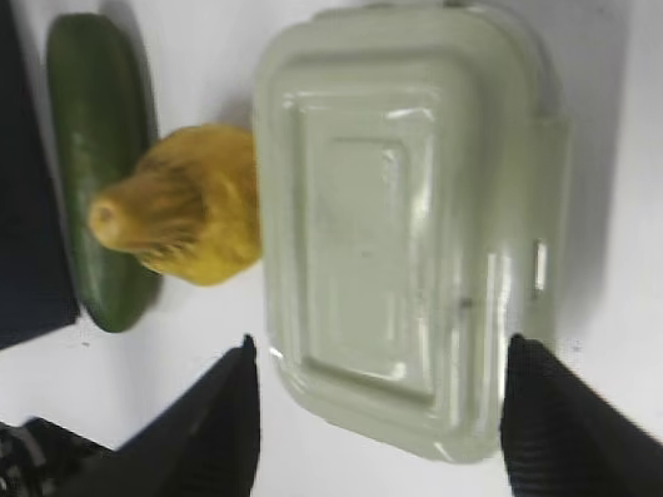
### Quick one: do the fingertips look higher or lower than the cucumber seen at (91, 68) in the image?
lower

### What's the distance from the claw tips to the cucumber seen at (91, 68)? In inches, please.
10.2 in

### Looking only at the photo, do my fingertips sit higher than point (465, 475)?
yes

